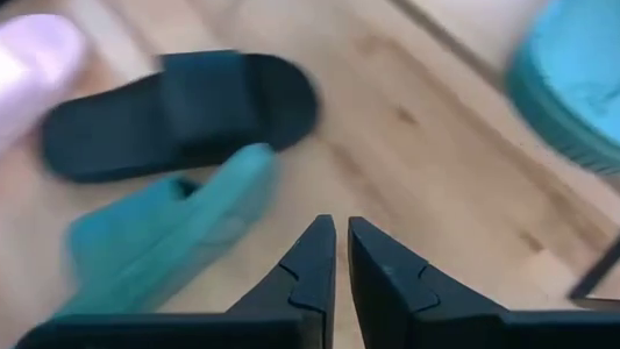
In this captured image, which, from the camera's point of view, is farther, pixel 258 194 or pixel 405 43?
pixel 405 43

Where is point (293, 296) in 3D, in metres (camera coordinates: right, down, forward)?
(-0.003, 0.020, 0.063)

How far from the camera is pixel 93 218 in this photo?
9.43 inches

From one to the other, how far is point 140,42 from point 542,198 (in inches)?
15.88

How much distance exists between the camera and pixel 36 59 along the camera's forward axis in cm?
34.6

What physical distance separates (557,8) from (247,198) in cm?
19.2

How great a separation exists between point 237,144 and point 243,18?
0.147 meters

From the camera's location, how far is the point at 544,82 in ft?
0.511

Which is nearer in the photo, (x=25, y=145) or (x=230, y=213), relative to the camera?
(x=230, y=213)

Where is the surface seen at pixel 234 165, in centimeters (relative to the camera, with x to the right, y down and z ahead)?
(-4.6, -0.5, 23.4)

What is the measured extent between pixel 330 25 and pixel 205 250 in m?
0.250

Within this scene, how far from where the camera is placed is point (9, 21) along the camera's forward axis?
36.6cm

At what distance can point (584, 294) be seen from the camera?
29.0 cm

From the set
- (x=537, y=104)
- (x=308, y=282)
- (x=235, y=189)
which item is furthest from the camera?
(x=235, y=189)

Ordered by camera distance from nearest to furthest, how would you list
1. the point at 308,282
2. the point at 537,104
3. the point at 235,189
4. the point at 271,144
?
the point at 308,282, the point at 537,104, the point at 235,189, the point at 271,144

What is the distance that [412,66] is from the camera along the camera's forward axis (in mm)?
353

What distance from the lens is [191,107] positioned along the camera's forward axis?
0.328 metres

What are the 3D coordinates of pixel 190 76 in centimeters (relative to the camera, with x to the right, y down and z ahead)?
(-10.7, -8.8, 33.7)

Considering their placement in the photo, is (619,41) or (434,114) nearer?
(619,41)

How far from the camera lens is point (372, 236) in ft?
0.294

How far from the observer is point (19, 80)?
12.77 inches

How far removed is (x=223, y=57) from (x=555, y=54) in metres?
0.260

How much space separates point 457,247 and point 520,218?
5.9cm
